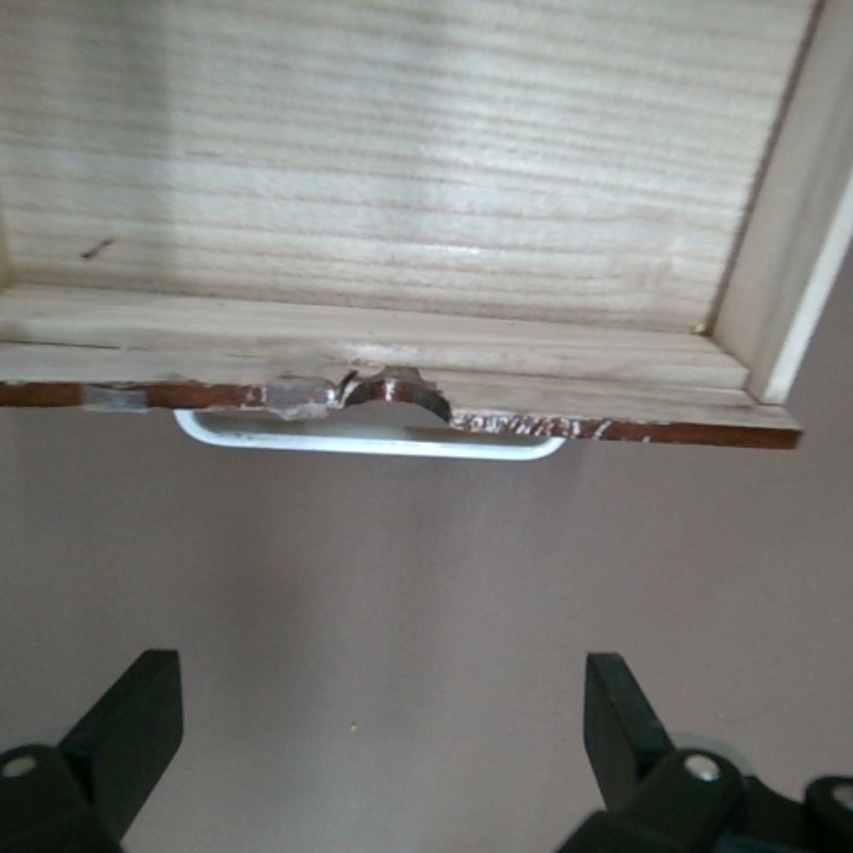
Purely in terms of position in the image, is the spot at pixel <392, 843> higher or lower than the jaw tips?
Lower

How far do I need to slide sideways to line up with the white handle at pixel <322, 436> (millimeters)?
Left by 32 millimeters

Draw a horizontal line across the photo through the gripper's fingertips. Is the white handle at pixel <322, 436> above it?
Yes

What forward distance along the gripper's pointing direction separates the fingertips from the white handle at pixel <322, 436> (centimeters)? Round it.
Around 13 centimeters

